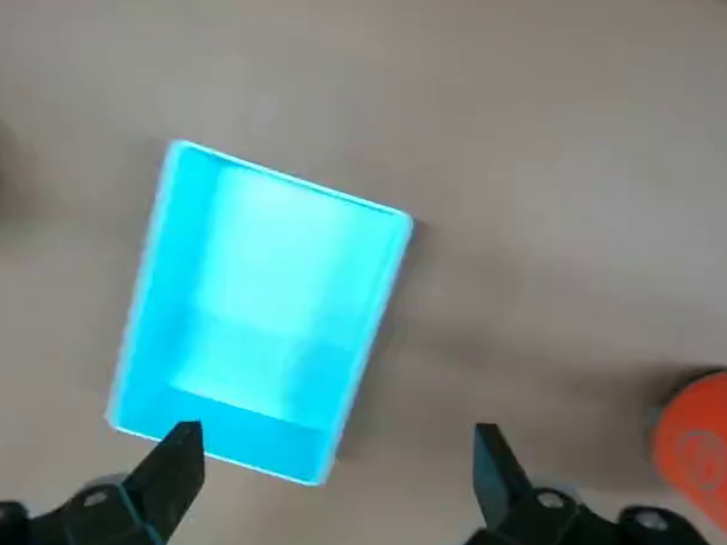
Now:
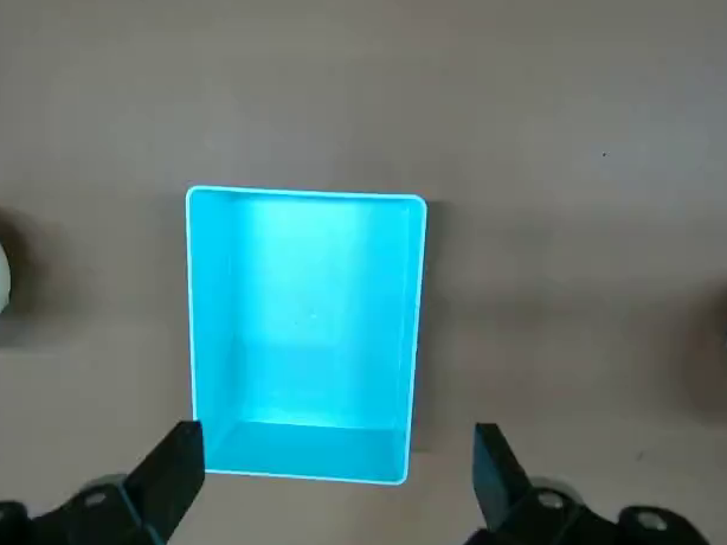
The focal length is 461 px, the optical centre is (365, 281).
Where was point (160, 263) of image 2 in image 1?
[127, 208]
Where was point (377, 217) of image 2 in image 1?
[359, 221]
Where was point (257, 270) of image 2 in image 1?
[226, 241]
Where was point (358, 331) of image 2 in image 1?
[311, 327]
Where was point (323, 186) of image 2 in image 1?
[315, 177]
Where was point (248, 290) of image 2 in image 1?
[211, 259]
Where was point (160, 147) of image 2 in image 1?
[159, 90]
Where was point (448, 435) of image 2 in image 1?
[371, 448]
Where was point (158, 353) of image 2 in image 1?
[100, 298]
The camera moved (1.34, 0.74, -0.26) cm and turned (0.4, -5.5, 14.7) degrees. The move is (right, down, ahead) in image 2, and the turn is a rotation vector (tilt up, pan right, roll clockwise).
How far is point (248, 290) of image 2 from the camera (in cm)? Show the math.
In image 1: (211, 259)
Lens distortion: small
Without the rotation = (211, 259) rotated by (-0.4, 5.5, -14.7) degrees = (258, 296)
Shift in x = 258 − 248 = 10 px
Pixels from centre = 258 − 365 = -107 px
Depth = (focal length × move right − pixels from centre × move ahead) ÷ shift = (461 × 1.34 − (-107) × (-0.26)) ÷ 10 = (617.74 − 27.82) ÷ 10 = 589.92 ÷ 10 = 59.0 cm
